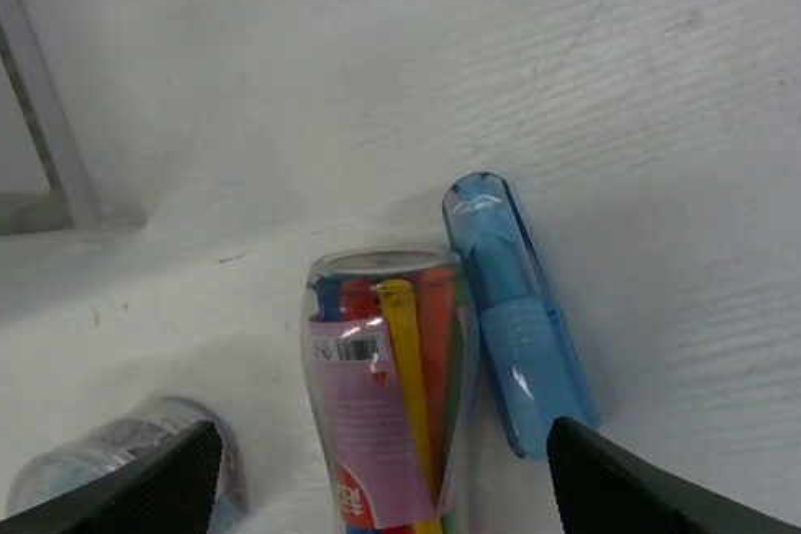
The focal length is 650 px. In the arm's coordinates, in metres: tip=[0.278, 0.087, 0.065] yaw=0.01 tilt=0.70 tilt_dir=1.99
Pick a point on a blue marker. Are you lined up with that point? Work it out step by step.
Blue marker: at (516, 336)
Spot straight below the gripper: (401, 404)
Gap right in the image ≈ 0.023 m
Gap up in the image ≈ 0.012 m
Image right, in the arm's axes = (cos(yaw), sin(yaw)) = (cos(0.01), sin(0.01)) = (1.000, 0.010)
Image up, in the arm's axes = (-sin(yaw), cos(yaw)) = (-0.010, 1.000)
Move = gap right × image right + gap up × image up = 0.023 × (1.000, 0.010) + 0.012 × (-0.010, 1.000) = (0.023, 0.012) m
New position = tip + move = (0.278, 0.087) + (0.023, 0.012) = (0.301, 0.099) m
Distance to move = √(0.023² + 0.012²) = 0.026 m
Lined up (within 0.02 m)? 0.026 ≥ 0.02, so no
